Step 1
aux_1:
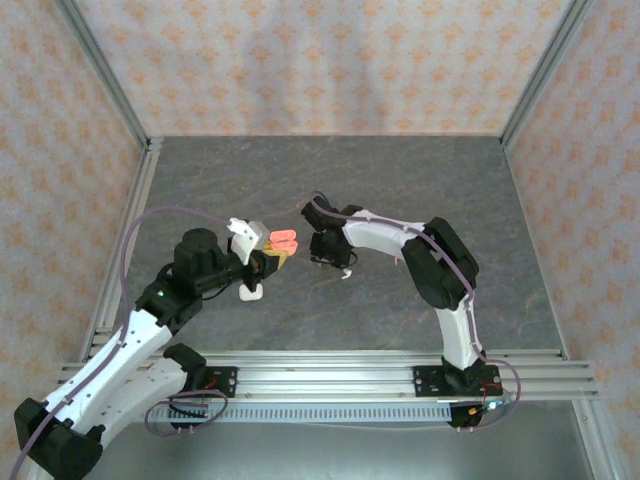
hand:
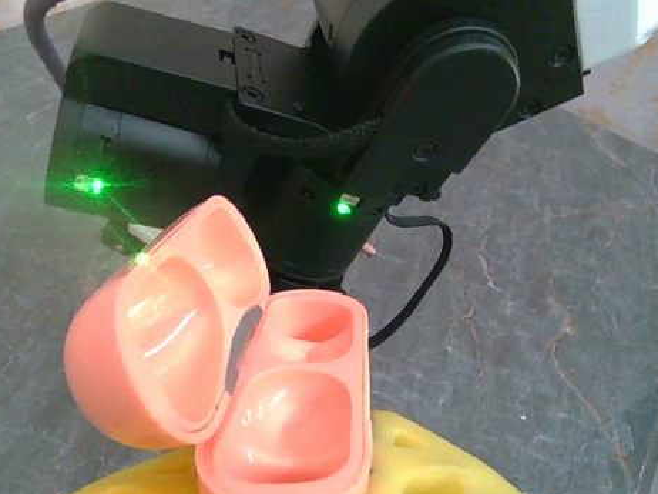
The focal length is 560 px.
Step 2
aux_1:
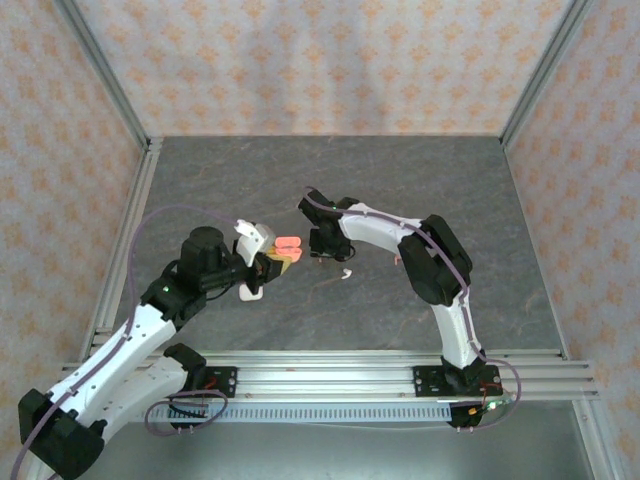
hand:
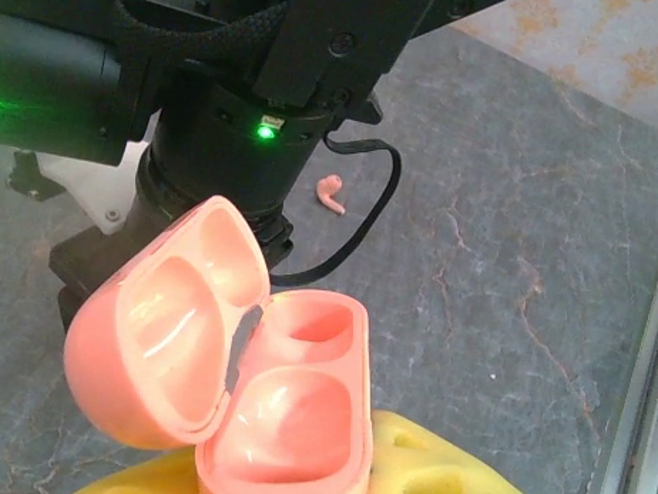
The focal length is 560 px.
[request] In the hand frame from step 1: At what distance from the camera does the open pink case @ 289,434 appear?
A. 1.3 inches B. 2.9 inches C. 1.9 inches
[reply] B
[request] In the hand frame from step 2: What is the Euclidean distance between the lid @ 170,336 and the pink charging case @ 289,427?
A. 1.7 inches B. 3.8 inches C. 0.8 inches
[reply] C
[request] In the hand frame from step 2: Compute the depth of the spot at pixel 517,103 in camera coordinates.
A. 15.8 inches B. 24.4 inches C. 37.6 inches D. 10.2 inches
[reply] B
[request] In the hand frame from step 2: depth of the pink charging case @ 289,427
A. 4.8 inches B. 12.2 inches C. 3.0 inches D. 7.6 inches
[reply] C
